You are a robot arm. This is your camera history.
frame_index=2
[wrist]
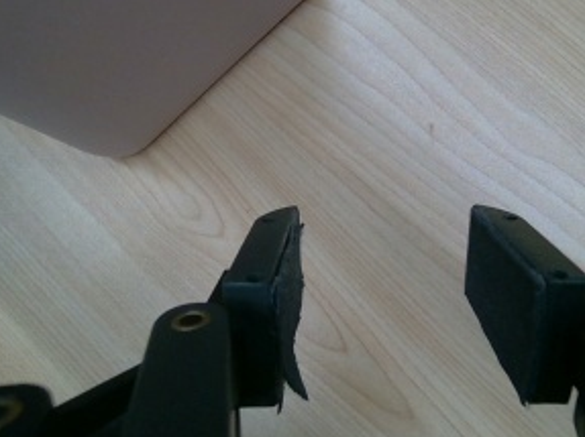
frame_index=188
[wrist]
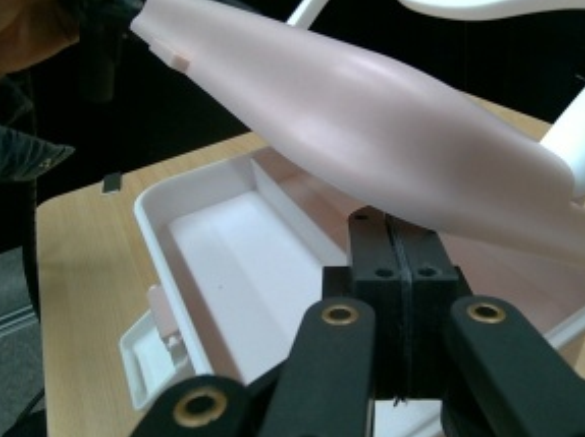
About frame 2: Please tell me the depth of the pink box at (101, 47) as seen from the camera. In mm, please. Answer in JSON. {"estimate_mm": 149}
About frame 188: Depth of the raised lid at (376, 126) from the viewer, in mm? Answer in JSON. {"estimate_mm": 78}
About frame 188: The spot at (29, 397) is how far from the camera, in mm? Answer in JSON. {"estimate_mm": 1141}
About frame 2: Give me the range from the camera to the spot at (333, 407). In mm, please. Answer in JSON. {"estimate_mm": 193}
